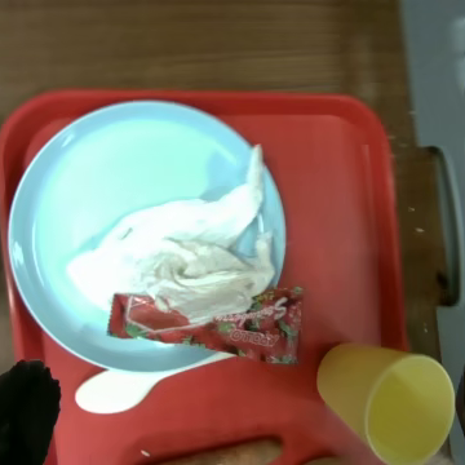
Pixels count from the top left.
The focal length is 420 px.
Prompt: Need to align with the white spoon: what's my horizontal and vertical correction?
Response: 3.8 in to the left, then 5.9 in down

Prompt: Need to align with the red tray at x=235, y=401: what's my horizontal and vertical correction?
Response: 0.6 in to the left, then 7.4 in down

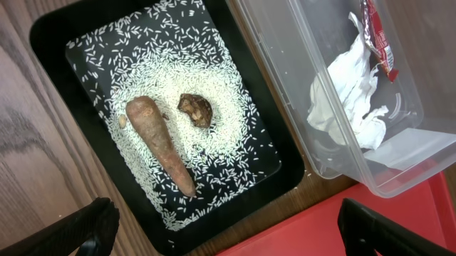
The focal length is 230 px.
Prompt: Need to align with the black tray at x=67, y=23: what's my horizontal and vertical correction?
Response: 6.3 in to the left, then 2.6 in up

